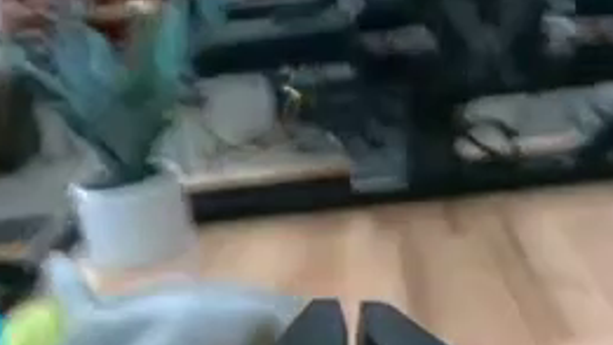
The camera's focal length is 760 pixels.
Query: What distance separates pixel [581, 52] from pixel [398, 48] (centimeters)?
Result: 12.8 centimeters
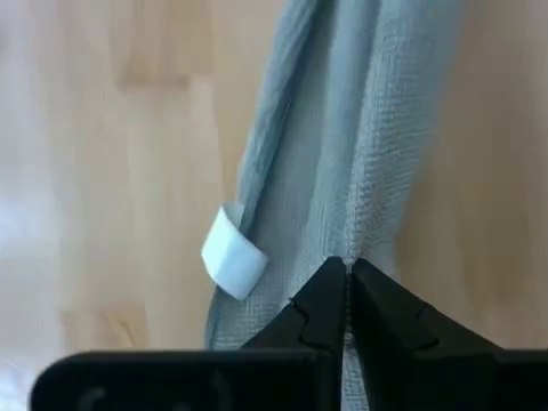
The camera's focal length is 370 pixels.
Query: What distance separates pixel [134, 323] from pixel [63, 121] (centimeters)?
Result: 10.3 centimeters
